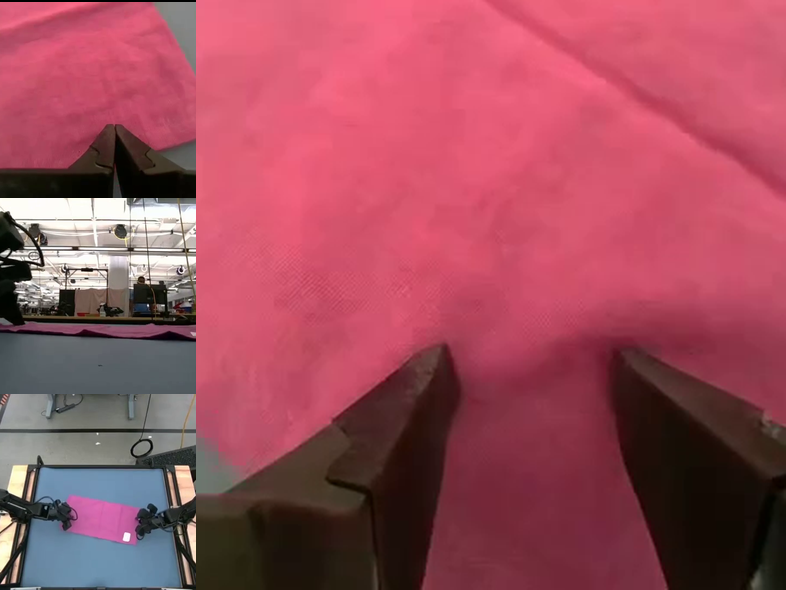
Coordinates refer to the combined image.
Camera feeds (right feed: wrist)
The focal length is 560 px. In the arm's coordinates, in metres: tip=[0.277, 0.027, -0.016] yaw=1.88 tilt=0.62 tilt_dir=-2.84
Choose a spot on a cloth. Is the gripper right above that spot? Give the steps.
Cloth: at (528, 400)
Spot straight below the gripper: (524, 381)
Offset right in the image ≈ 0.001 m
Offset up in the image ≈ -0.003 m
Image right, in the arm's axes = (cos(yaw), sin(yaw)) = (cos(1.88), sin(1.88)) = (-0.304, 0.953)
Image up, in the arm's axes = (-sin(yaw), cos(yaw)) = (-0.953, -0.304)
Move = offset right × image right + offset up × image up = 0.001 × (-0.304, 0.953) + (-0.003) × (-0.953, -0.304) = (0.003, 0.002) m
Goal = tip + move = (0.277, 0.027) + (0.003, 0.002) = (0.280, 0.029) m
Length of the move = √(0.003² + 0.002²) = 0.004 m
Lined up (within 0.02 m)? 0.004 < 0.02, so yes
